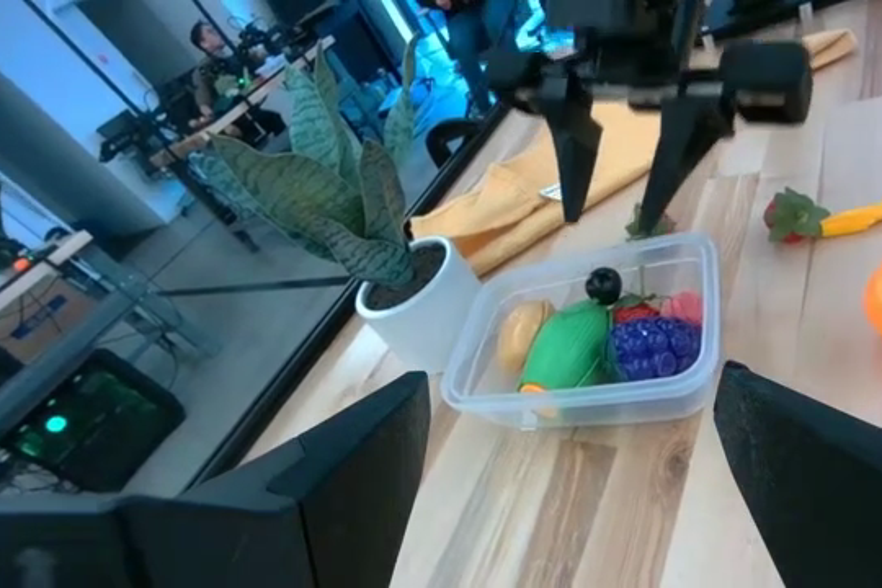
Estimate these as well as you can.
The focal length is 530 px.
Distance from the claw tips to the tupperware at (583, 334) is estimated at twenty-three centimetres.
